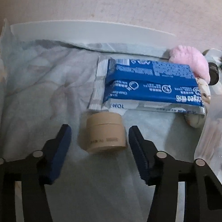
If I drew a straight line from the blue wipes pack located at column 151, row 88 to the small beige jar located at column 103, row 132, how long would it be?

approximately 7 cm

Has the blue wipes pack located at column 151, row 88 got more than 20 cm of space between it and the camera?

no

Distance from camera to the surface at column 197, row 29 minus distance to the small beige jar located at column 103, row 132: what is it?

approximately 7 cm

Camera distance of the surface at column 120, row 161?

approximately 13 cm

Less than 15 cm between the lens and the surface at column 123, row 40?

no

What is the direct line distance between the surface at column 197, row 29 and the surface at column 123, row 40?

approximately 15 cm

Of the surface at column 127, row 40 and the surface at column 87, row 178, which lies nearer to the camera?

the surface at column 87, row 178

From where this photo was taken, how far away is the surface at column 71, row 213?

approximately 10 cm

